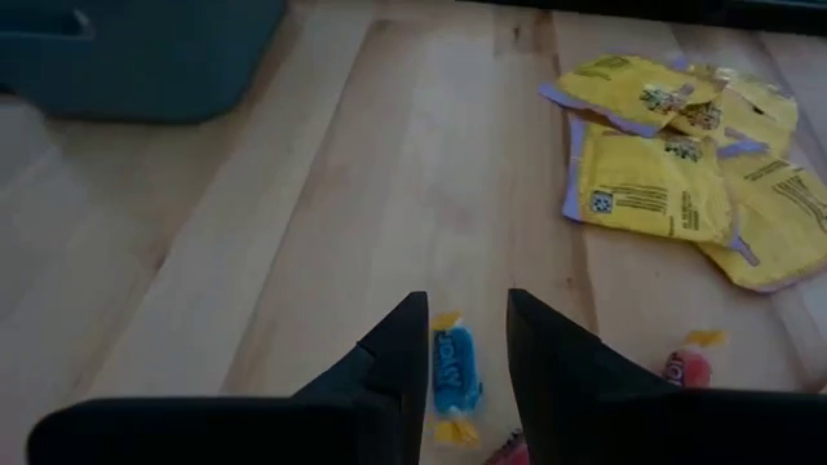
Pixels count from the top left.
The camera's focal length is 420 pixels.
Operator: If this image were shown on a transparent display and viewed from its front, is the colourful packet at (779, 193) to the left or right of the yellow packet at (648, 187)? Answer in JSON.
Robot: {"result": "right"}
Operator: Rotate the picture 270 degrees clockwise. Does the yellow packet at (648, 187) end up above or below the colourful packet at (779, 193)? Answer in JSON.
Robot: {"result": "below"}
